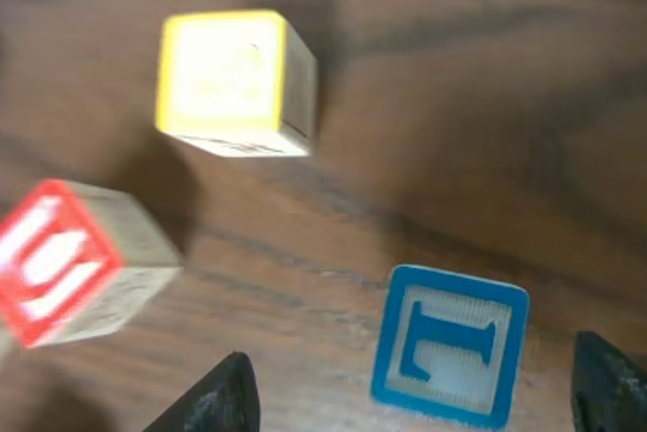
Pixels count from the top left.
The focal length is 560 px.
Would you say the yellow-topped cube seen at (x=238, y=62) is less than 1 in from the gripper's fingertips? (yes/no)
no
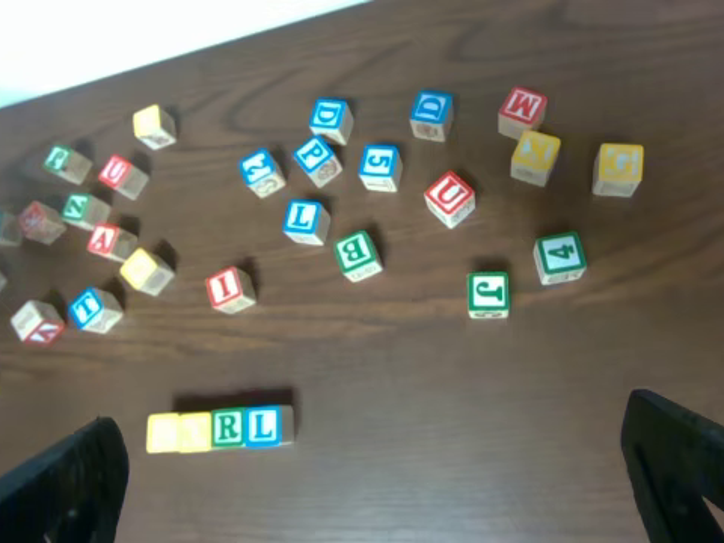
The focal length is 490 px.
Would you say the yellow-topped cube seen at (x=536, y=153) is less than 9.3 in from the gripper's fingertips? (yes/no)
no
